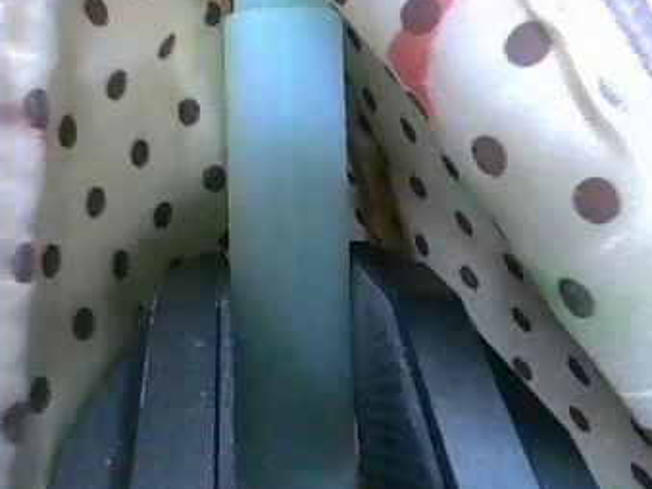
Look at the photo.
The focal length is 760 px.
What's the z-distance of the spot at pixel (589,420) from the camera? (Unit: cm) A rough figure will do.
The depth is 8 cm.
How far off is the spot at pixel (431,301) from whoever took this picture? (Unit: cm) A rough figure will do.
Estimated at 8 cm.
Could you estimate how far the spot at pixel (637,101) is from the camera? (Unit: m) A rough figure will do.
It's roughly 0.06 m from the lens.
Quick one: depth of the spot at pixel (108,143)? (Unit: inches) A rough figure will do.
Maybe 3 in.
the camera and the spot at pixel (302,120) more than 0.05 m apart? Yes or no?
yes
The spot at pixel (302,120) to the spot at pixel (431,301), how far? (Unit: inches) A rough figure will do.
Estimated: 1 in.
